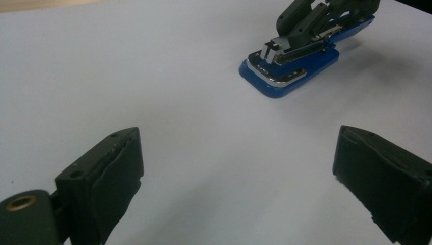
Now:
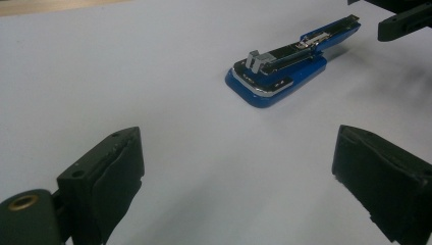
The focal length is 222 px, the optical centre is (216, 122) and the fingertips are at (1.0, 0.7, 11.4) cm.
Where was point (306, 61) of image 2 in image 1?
[318, 53]
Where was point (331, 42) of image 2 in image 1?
[344, 34]
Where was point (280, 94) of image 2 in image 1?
[293, 84]
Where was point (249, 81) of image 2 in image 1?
[263, 72]
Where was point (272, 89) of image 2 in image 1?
[285, 79]
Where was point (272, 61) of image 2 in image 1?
[286, 52]
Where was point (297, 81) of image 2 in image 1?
[309, 72]
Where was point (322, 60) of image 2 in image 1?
[335, 53]
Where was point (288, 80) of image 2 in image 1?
[302, 71]
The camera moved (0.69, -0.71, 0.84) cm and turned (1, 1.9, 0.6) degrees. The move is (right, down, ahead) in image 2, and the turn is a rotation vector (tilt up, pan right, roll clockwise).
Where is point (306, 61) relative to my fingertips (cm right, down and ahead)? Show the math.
In image 1: (318, 53)
Lens distortion: small
Without the rotation = (318, 53) rotated by (-1, -1.9, -0.6) degrees = (308, 57)
Parallax in y = 57 − 61 = -4 px, too small to triangulate
Depth by eye ≈ 25.8 cm
Right of the camera = (x − centre x) × depth ÷ focal length = (306 − 216) × 25.8 ÷ 222 = 10.5 cm
Down from the camera = (y − centre y) × depth ÷ focal length = (61 − 122) × 25.8 ÷ 222 = -7.1 cm
From the fingertips = (right, down, depth) − fingertips = (10.5, -7.1, 25.8) − (1.0, 0.7, 11.4) = (9.5, -7.8, 14.4) cm
Between the fingers? no
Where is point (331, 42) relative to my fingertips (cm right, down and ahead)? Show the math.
In image 1: (344, 34)
Lens distortion: small
Without the rotation = (344, 34) rotated by (-1, -1.9, -0.6) degrees = (333, 39)
Parallax in y = 39 − 42 = -3 px, too small to triangulate
Depth by eye ≈ 26.9 cm
Right of the camera ≈ 14.1 cm
Down from the camera ≈ -9.8 cm
From the fingertips = (right, down, depth) − fingertips = (14.1, -9.8, 26.9) − (1.0, 0.7, 11.4) = (13.1, -10.5, 15.5) cm
Between the fingers? no
